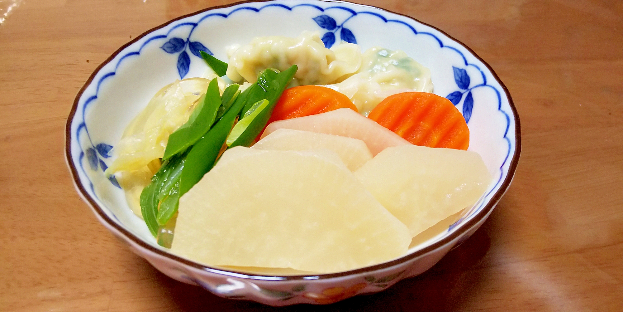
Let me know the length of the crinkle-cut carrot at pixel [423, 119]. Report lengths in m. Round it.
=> 0.04 metres
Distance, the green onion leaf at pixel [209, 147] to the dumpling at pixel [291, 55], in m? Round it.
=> 0.07 metres
